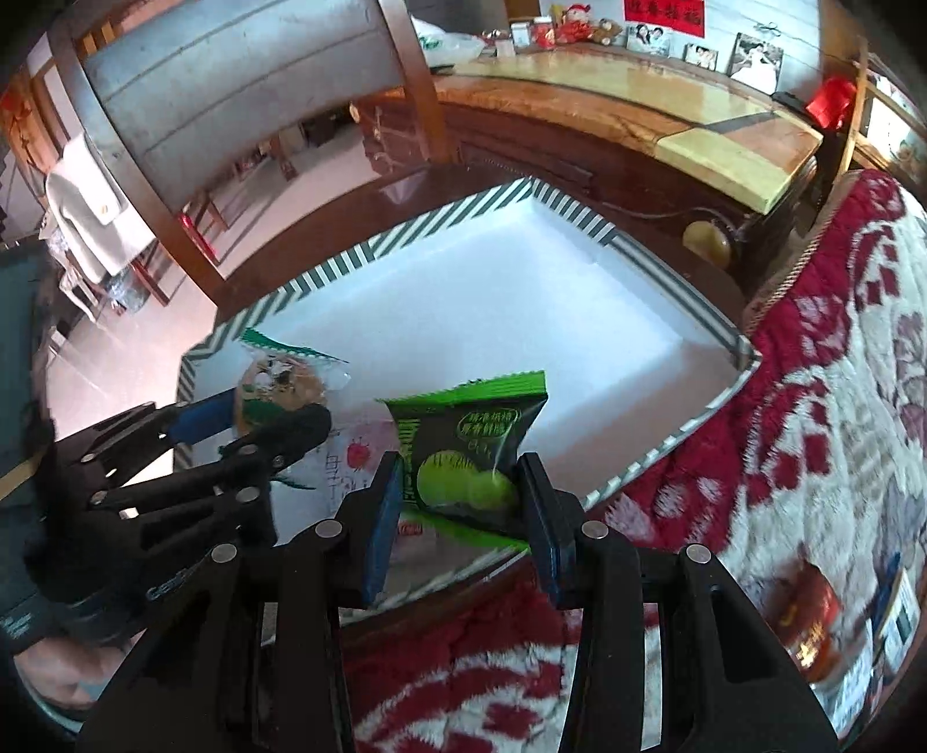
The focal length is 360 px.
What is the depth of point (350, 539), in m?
0.076
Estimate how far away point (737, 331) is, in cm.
14.4
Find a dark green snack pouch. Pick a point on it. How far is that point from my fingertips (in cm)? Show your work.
Where the fingertips would meet: pixel (461, 477), depth ≈ 12.9 cm
Dark green snack pouch: pixel (462, 435), depth ≈ 11.6 cm
Forward = object depth - fingertip depth = 11.6 - 12.9 = -1.3 cm
Right of the fingertips ≈ 0.0 cm
Down from the fingertips ≈ -1.8 cm
Straight-line distance = sqrt(forward^2 + right^2 + down^2) = sqrt((-1.3)^2 + 0.0^2 + (-1.8)^2) = 2.2 cm
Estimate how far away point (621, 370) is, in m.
0.186
